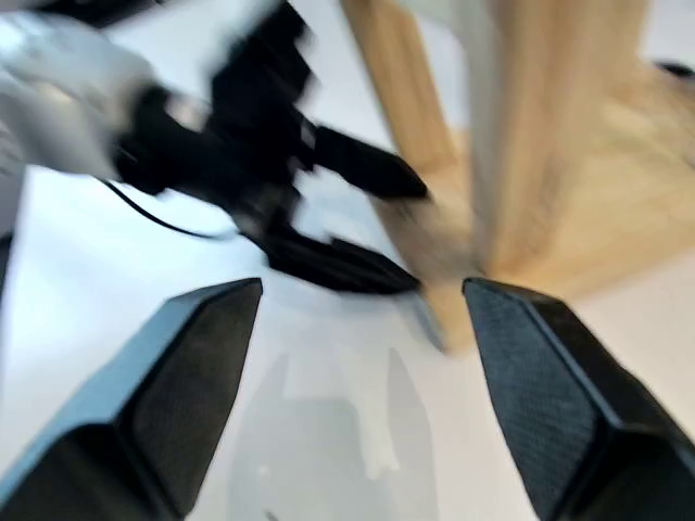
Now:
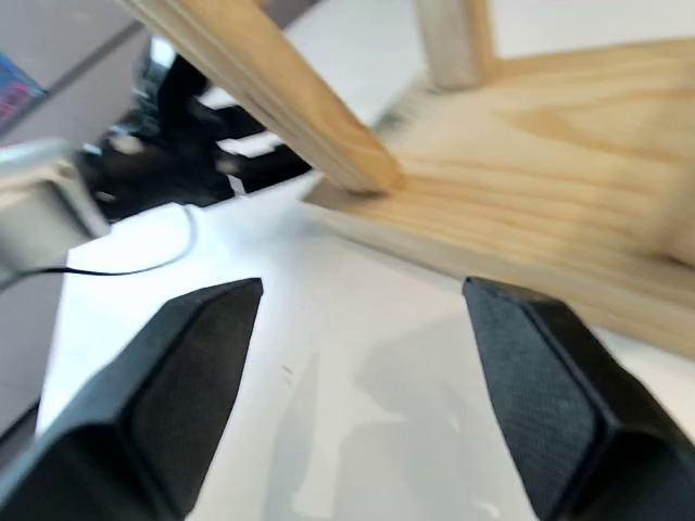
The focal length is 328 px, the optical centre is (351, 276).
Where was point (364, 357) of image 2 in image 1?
hidden
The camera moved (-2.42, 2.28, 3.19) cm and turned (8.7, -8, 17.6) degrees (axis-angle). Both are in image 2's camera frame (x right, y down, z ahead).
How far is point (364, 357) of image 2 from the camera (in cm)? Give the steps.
Same point in image 1: hidden, so can't triangulate
Estimated depth ≈ 15.9 cm
